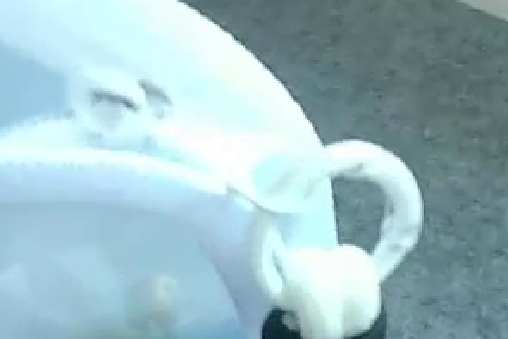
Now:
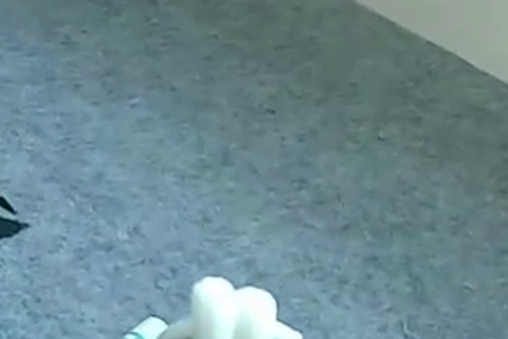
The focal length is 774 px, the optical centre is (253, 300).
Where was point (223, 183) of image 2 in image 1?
hidden
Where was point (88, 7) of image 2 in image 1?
hidden
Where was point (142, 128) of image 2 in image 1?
hidden
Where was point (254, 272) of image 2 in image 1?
hidden
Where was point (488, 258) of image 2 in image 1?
out of view
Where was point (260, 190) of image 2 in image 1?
hidden
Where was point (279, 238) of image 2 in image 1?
hidden
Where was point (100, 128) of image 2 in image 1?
hidden
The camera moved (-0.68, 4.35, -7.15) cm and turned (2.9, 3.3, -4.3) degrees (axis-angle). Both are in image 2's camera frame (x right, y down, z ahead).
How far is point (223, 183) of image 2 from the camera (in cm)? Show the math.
Match in image 1: hidden, so can't triangulate
Depth by eye ~ 43.6 cm
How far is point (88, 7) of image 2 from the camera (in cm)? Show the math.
Match in image 1: hidden, so can't triangulate
Depth by eye ~ 56.2 cm
